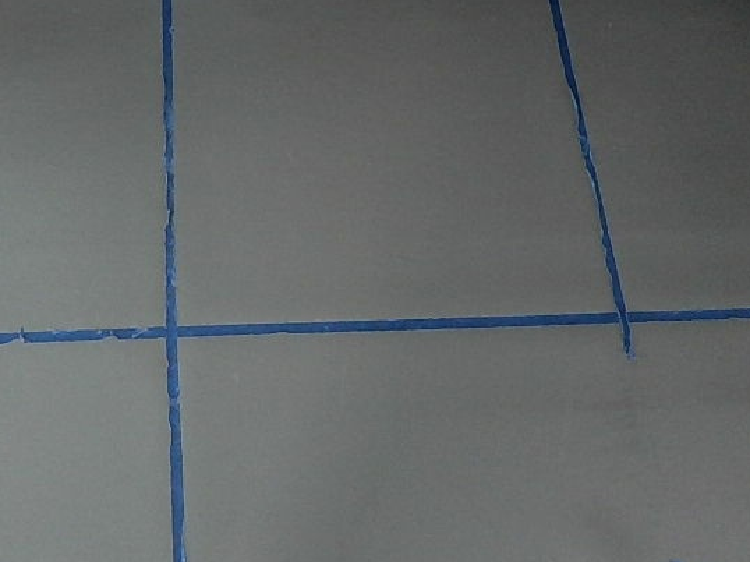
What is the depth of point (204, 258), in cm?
86.2
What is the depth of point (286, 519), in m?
0.779
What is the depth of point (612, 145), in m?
0.927
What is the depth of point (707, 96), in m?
0.961
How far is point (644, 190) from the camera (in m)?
0.914
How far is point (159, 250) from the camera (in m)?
0.866
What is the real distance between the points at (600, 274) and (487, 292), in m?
0.109
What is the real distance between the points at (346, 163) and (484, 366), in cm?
22.5
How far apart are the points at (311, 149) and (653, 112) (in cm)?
34.5
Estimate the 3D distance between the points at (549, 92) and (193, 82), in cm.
35.4
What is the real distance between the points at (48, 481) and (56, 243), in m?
0.208
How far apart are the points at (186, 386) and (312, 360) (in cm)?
11.1
